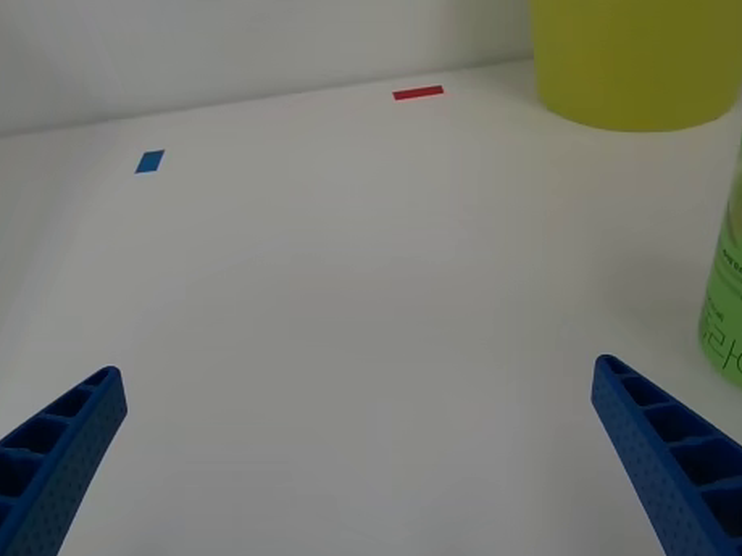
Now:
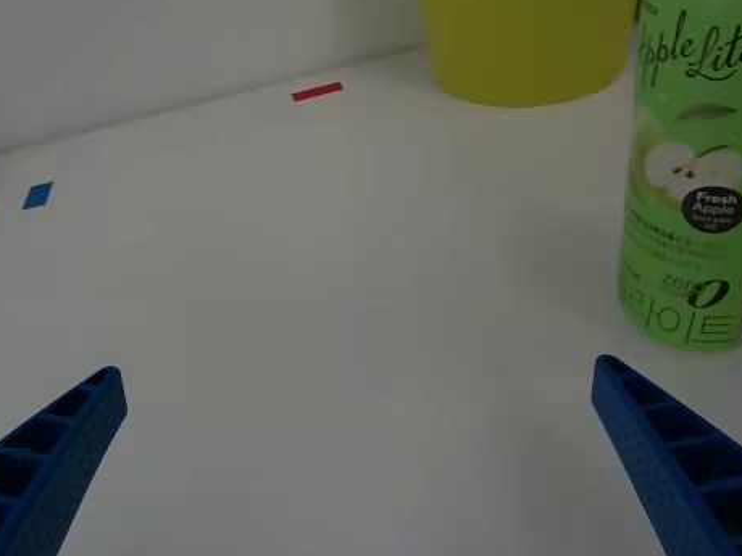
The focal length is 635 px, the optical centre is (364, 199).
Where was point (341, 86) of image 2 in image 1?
[442, 90]
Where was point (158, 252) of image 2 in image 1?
[253, 228]
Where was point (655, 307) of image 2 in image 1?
[735, 349]
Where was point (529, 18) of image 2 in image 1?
[642, 44]
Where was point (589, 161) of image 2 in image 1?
[685, 195]
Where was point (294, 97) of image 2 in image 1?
[393, 95]
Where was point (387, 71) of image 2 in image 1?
[489, 81]
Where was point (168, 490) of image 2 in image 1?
[243, 447]
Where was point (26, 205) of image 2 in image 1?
[138, 170]
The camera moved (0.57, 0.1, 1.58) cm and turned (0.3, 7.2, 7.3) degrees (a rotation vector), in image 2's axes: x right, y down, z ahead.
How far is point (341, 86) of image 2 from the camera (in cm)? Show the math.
Same point in image 1: (442, 90)
Lens distortion: small
Without the rotation = (442, 90) rotated by (-0.3, -7.2, -7.3) degrees = (348, 90)
Parallax in x = 348 − 341 = 7 px, too small to triangulate
Estimated depth ≈ 57.5 cm
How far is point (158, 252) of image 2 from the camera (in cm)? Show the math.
Same point in image 1: (253, 228)
Lens distortion: small
Without the rotation = (253, 228) rotated by (-0.3, -7.2, -7.3) degrees = (174, 252)
Parallax in x = 174 − 158 = 16 px
Pixels from centre = 174 − 364 = -190 px
Depth = (focal length × move right − pixels from centre × move ahead) ÷ parallax = (635 × 0.57 − (-190) × 1.58) ÷ 16 = (361.95 − (-300.2)) ÷ 16 = 662.15 ÷ 16 = 41.4 cm
